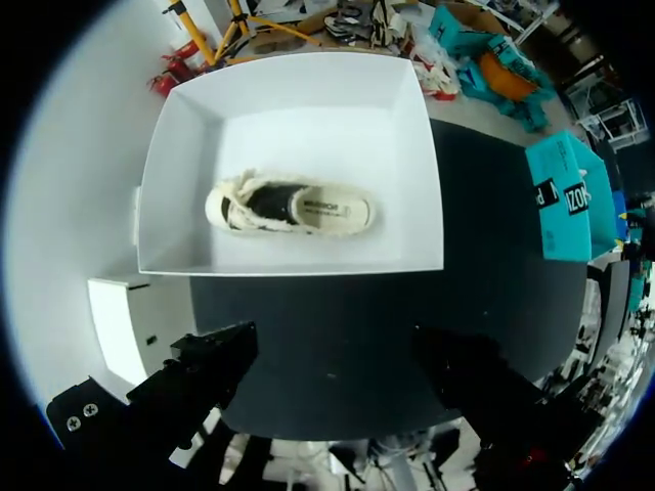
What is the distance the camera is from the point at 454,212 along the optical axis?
0.346 meters

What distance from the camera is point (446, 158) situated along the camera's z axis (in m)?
0.345

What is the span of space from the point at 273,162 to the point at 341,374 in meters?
0.395

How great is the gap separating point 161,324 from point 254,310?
0.680 metres

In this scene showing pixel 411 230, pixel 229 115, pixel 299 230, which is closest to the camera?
pixel 299 230

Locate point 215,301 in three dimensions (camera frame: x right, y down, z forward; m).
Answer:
(-0.213, 0.090, 0.341)

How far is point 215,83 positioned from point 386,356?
55.4 cm

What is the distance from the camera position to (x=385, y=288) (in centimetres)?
34.5

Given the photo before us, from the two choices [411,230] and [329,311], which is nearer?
[411,230]

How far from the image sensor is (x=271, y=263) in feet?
1.127

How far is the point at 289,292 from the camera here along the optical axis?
343 millimetres

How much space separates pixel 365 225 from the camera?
305mm

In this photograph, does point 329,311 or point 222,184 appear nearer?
point 222,184

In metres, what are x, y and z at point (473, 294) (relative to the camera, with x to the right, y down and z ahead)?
(0.268, 0.082, 0.348)

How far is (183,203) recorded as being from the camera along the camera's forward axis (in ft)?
1.011

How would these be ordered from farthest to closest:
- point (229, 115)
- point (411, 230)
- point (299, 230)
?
point (229, 115)
point (411, 230)
point (299, 230)

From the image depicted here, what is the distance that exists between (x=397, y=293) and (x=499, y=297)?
0.244 metres

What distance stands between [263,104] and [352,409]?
0.612 meters

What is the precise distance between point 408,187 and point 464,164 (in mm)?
172

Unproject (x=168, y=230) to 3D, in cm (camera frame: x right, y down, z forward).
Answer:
(-26.7, -3.4, 27.4)

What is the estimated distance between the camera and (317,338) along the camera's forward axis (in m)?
0.345

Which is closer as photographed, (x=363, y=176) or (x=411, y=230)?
(x=411, y=230)

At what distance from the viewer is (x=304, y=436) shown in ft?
1.142
